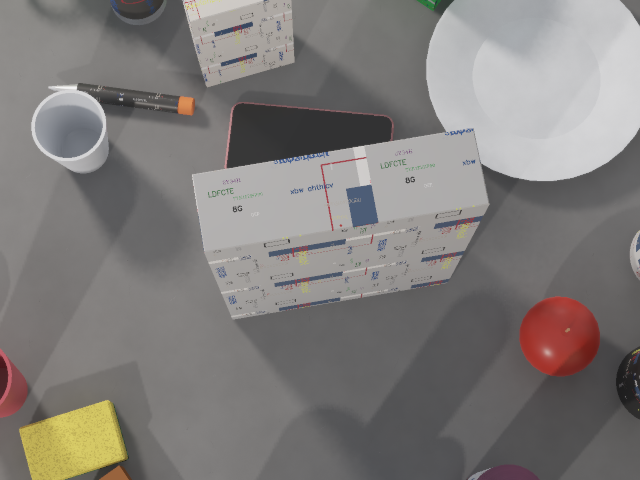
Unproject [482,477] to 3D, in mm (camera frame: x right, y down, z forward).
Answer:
(133, 195, 1051)

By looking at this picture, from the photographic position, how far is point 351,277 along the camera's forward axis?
3.612 feet

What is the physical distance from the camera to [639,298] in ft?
3.977

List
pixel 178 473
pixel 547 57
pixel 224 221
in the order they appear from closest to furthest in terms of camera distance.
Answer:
pixel 224 221
pixel 178 473
pixel 547 57

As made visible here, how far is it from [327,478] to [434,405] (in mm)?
120

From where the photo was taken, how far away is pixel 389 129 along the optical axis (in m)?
1.240

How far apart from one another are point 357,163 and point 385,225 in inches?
1.93

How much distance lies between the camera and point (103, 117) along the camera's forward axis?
1169 mm

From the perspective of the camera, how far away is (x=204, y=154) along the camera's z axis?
48.92 inches

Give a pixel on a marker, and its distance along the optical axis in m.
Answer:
[134,98], 1.237 m

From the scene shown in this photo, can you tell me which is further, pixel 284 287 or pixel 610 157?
pixel 610 157

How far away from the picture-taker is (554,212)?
1.230 metres

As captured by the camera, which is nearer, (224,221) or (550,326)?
(224,221)

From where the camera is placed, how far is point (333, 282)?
1.109 m

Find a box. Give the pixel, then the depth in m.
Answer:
[341,222], 0.911 m

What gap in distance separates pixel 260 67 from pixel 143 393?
33.3 centimetres

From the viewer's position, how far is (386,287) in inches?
46.48

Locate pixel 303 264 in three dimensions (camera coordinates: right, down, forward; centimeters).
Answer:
(-1.3, 1.9, 101.0)

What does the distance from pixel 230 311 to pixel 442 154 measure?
0.319 meters
